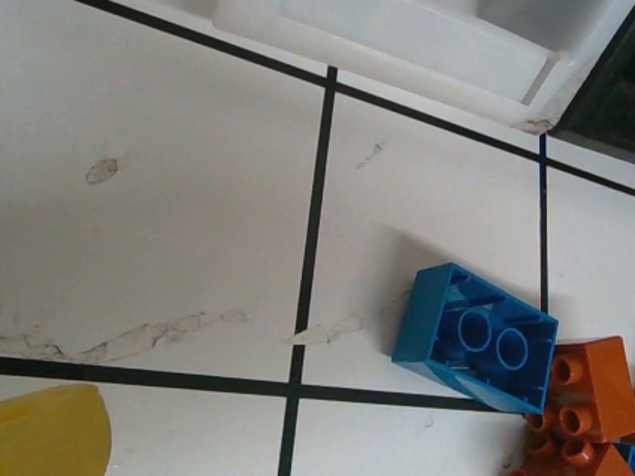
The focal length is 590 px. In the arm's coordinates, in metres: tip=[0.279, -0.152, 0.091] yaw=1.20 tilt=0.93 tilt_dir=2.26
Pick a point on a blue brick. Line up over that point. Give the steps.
Blue brick: at (480, 337)
Where the gripper would land: (228, 403)
Error right in the image ~ 0.071 m
Error up in the image ~ 0.019 m
Image right, in the arm's axes = (cos(yaw), sin(yaw)) = (cos(1.20), sin(1.20)) = (0.362, 0.932)
Image up, in the arm's axes = (-sin(yaw), cos(yaw)) = (-0.932, 0.362)
Move = error right * image right + error up * image up = 0.071 * (0.362, 0.932) + 0.019 * (-0.932, 0.362) = (0.008, 0.073) m
Target = tip + move = (0.279, -0.152) + (0.008, 0.073) = (0.287, -0.079) m
Length of the move = sqrt(0.008**2 + 0.073**2) = 0.073 m
Lined up before the move (within 0.02 m)? 0.073 >= 0.02, so no
